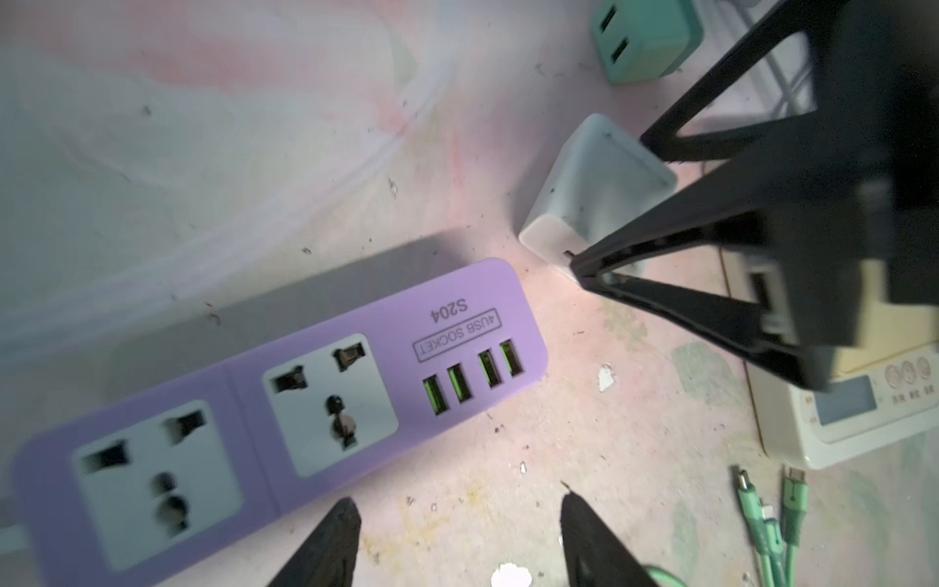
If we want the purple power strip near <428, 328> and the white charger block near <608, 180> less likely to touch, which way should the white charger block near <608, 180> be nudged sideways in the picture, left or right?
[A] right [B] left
[A]
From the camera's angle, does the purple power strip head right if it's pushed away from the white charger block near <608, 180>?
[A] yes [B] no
[B]
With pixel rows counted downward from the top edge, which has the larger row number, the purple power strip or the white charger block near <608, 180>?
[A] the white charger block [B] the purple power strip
[B]
